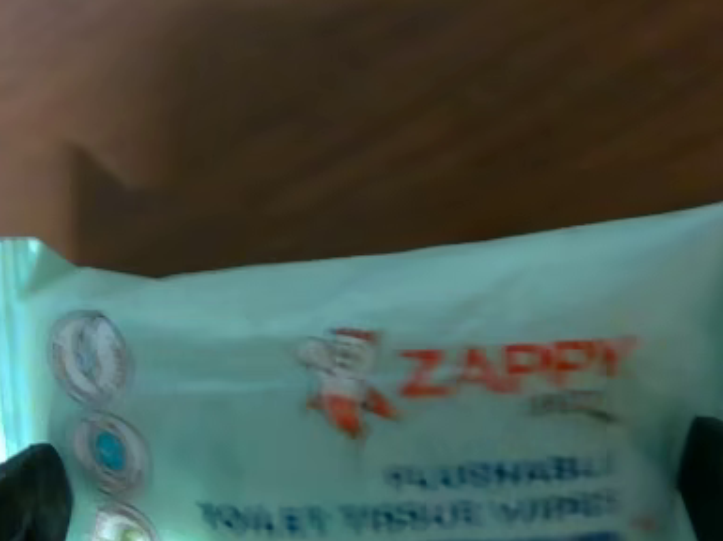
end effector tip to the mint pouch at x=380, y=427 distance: 1.3 cm
